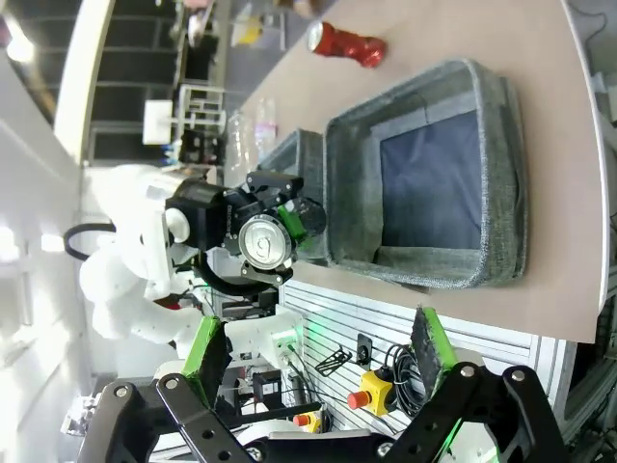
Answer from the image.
As far as I can tell, pixel (x=380, y=14) is 508 mm from the camera.
Seen from the camera, the tabletop at (x=564, y=145) lies at a depth of 266 mm.
From the lens, pixel (x=473, y=143) is about 366 mm away.
Of pixel (x=328, y=415) and pixel (x=361, y=48), the more remote from the camera is pixel (x=328, y=415).
Of the red can at (x=346, y=43) and pixel (x=468, y=152), the camera is farther from the red can at (x=346, y=43).
The z-distance from the camera to pixel (x=194, y=158) is 4841 mm.
